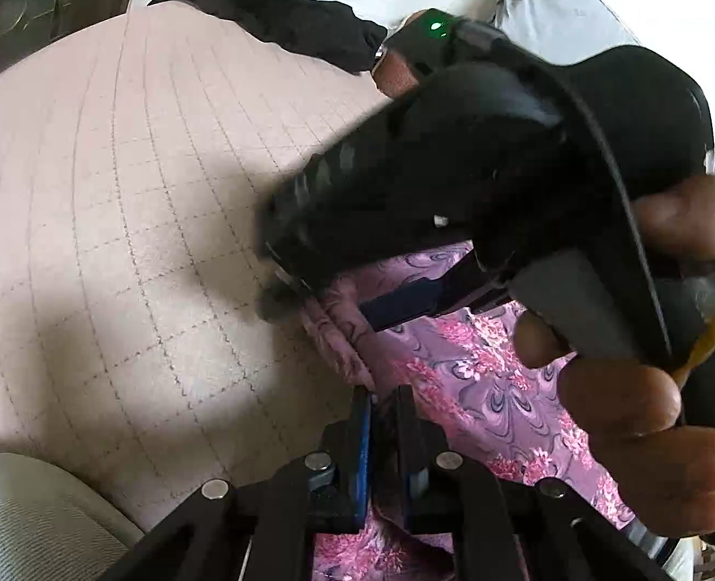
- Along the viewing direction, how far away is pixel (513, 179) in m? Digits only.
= 0.065
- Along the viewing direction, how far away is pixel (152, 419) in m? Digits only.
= 0.141
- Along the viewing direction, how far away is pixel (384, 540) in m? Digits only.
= 0.113
